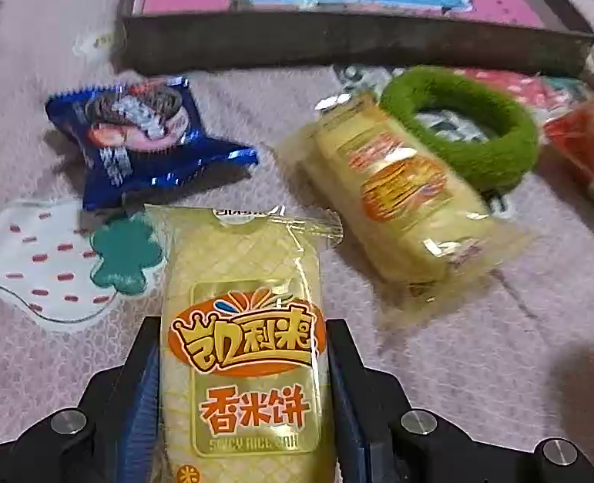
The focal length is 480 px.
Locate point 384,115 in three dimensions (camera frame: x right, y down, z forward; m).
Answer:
(0.036, -0.050, 0.185)

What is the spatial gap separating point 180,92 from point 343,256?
0.321 feet

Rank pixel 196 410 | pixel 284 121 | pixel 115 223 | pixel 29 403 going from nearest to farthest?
1. pixel 196 410
2. pixel 29 403
3. pixel 115 223
4. pixel 284 121

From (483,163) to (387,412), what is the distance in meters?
0.136

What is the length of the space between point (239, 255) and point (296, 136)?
0.363 feet

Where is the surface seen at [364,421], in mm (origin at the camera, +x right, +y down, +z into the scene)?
(13, 34, 85)

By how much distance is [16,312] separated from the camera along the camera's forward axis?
146 millimetres

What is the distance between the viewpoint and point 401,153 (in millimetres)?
173

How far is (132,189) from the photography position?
6.72 inches

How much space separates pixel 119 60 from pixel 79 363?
169mm

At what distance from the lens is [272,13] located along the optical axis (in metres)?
0.224

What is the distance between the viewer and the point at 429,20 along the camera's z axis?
238mm

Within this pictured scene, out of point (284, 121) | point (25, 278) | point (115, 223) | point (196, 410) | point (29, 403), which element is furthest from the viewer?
point (284, 121)

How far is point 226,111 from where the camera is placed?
0.729 feet

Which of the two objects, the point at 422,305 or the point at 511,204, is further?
the point at 511,204

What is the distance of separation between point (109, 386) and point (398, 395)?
2.33 inches

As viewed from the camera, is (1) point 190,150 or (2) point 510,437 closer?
(2) point 510,437

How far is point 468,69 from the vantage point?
0.263 m

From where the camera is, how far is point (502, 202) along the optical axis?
0.197 metres

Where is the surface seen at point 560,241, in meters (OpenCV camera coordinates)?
(0.115, 0.002, 0.185)

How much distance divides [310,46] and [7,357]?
209 mm

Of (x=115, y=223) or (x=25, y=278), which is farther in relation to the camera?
(x=115, y=223)

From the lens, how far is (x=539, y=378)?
150 mm
